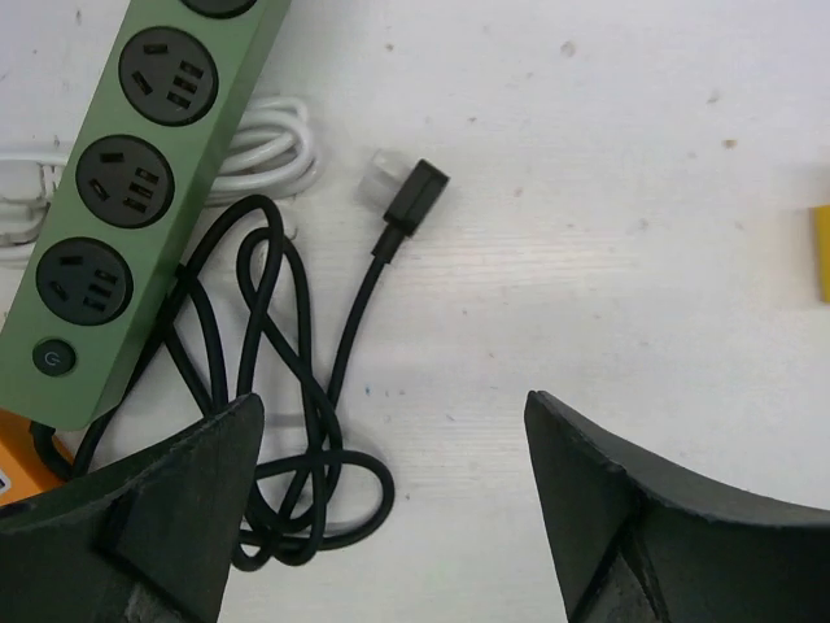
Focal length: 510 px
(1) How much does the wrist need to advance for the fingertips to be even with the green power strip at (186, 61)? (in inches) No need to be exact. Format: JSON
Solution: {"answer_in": 5}
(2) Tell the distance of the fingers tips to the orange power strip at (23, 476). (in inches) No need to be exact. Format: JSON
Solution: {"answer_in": 7}
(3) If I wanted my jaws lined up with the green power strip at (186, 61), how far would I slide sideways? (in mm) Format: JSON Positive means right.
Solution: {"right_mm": -84}
